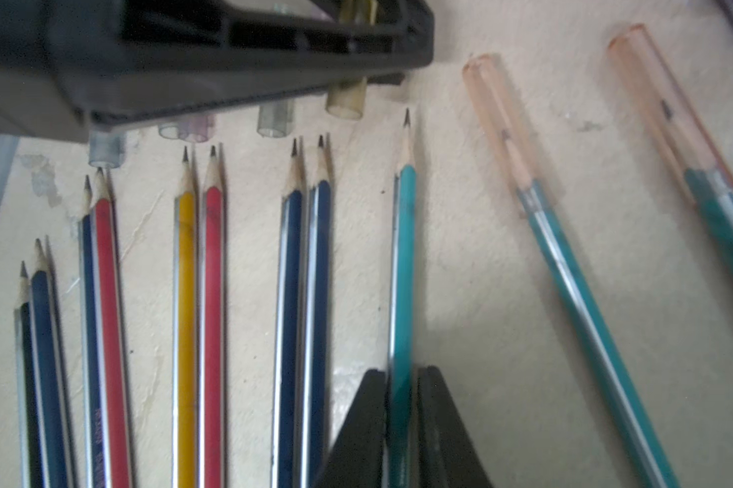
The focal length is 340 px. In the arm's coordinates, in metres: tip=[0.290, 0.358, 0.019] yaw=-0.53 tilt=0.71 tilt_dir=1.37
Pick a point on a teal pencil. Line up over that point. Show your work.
Teal pencil: pixel (405, 179)
Where the gripper would land: (406, 391)
Gap right in the image ≈ 0.000 m
Gap up in the image ≈ 0.059 m
Image right, in the arm's axes = (cos(yaw), sin(yaw)) = (cos(-0.53), sin(-0.53)) = (0.863, -0.506)
Image up, in the arm's axes = (-sin(yaw), cos(yaw)) = (0.506, 0.863)
Move = gap right × image right + gap up × image up = 0.000 × (0.863, -0.506) + 0.059 × (0.506, 0.863) = (0.030, 0.051) m
Target = tip + move = (0.290, 0.358) + (0.030, 0.051) = (0.320, 0.409) m
Length of the move = √(0.030² + 0.051²) = 0.059 m
Lined up before the move (within 0.02 m)? 0.059 ≥ 0.02, so no
